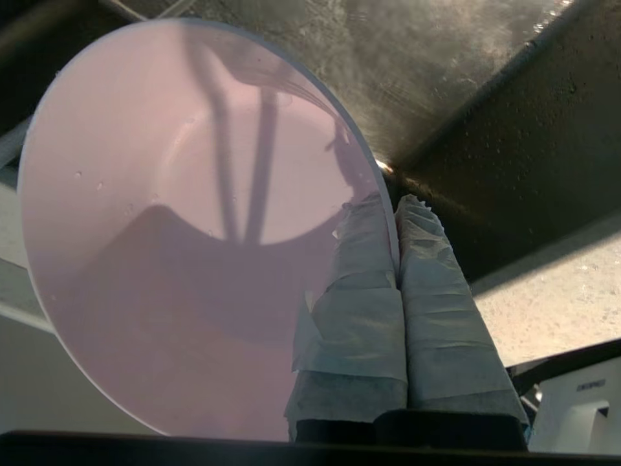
Would you say point (427, 130) sits under 0.23 m away from the camera? Answer yes or no. Answer: no
point (361, 72) vs point (291, 217), which is further away Answer: point (361, 72)
How far is it from point (616, 221) over to point (427, 130)? Round it. Answer: 0.28 m
What's the distance to point (123, 167) from the camera position? Round it. Answer: 0.15 m
I'd like to know which is nearer the camera: point (616, 221) or point (232, 172). Answer: point (232, 172)
